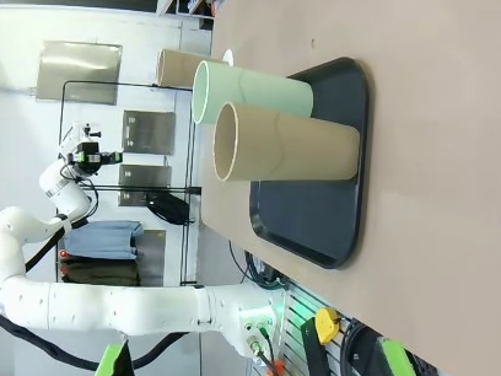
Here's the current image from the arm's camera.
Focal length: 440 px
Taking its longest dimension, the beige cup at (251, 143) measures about 0.167 m.
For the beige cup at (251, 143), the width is 0.072 m.
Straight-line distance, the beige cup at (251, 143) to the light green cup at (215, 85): 0.152 m.
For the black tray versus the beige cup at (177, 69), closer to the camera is the black tray.
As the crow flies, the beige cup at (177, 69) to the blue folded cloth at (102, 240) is 3.305 m.
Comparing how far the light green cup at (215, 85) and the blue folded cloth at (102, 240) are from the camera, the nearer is the light green cup.
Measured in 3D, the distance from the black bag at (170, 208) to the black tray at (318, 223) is 3.689 m.
